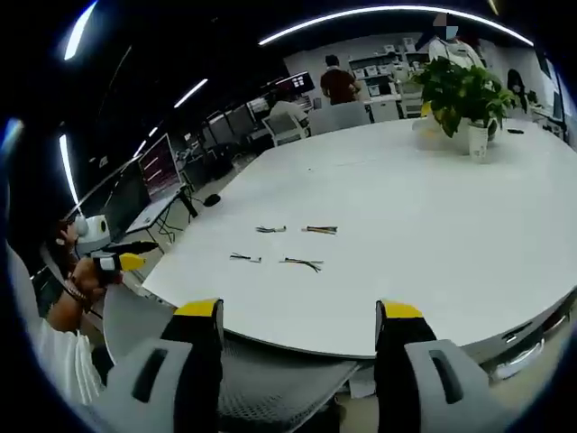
Input: Please determine how far apart the surface at [410, 229] and the surface at [361, 64] are. No need to be exact. Answer in a sentence.
Output: A string stretched from the surface at [410, 229] to the surface at [361, 64] would measure 543 cm.
Input: Need to know if the surface at [410, 229] is further from the camera than the surface at [361, 64]. Return a boolean.
Output: false
Input: If I'm looking through this camera, how far away is the surface at [231, 104]? No need to be exact. Answer in a sentence.
Output: Along the camera's viewing axis, the surface at [231, 104] is 434 cm out.
Input: From where this photo was taken, how far away is the surface at [266, 119]? No need to be exact. Answer in a sentence.
Output: The estimated depth of the surface at [266, 119] from the camera is 237 cm.
Input: depth check: the surface at [253, 260] beyond the surface at [315, 303]? Return a boolean.
Output: true
Input: Any idea how far the surface at [315, 303] is from the surface at [266, 119]? No need to be exact. Answer in a sentence.
Output: The vector from the surface at [315, 303] to the surface at [266, 119] has a length of 263 cm.
Input: What's the z-distance of the surface at [403, 289] from the camera? No need to be exact. Answer in a sentence.
Output: The z-distance from the camera to the surface at [403, 289] is 23 cm.
